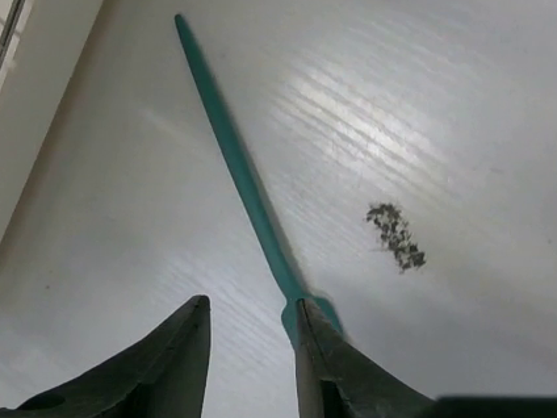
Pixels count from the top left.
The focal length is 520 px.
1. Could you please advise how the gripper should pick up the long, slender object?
Grip gently across its narrow width.
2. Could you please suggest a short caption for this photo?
Gripper over a slim teal utensil
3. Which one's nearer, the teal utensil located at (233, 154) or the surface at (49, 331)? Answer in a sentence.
The teal utensil located at (233, 154) and the surface at (49, 331) differ in depth, and the closer of them is the teal utensil located at (233, 154).
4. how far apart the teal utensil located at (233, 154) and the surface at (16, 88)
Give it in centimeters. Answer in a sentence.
In the real scene, the teal utensil located at (233, 154) and the surface at (16, 88) are separated by 9.1 centimeters, point to point.
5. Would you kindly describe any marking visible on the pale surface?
There is a patchy, speckled dark mark on the pale surface.
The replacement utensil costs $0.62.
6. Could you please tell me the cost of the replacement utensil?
The replacement utensil costs $0.62.
